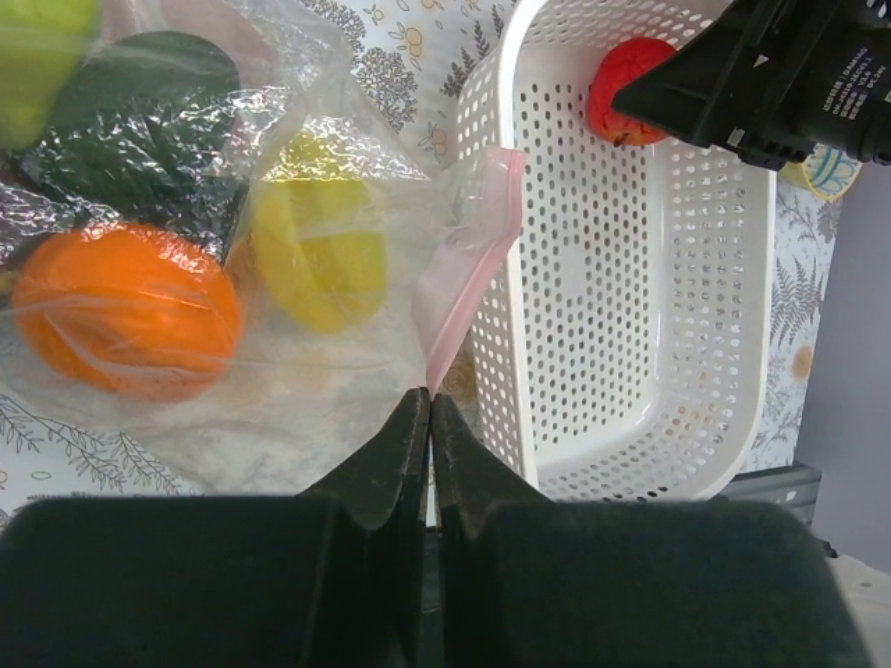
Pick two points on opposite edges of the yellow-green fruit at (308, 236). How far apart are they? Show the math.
True span: about 6.0 cm
Edge pixels: (257, 255), (368, 215)
Span in pixels = sqrt((368 - 257)^2 + (255 - 215)^2) = 118 px
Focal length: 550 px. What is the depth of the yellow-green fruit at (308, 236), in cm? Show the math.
Distance from the camera = focal length * true span / span in pixels = 550 * 6.0 / 118 = 28.0 cm
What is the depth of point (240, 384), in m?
0.314
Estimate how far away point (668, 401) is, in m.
0.480
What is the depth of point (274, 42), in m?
0.292
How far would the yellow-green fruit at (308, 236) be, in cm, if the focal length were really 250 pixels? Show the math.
Distance from the camera = focal length * true span / span in pixels = 250 * 6.0 / 118 = 12.7 cm
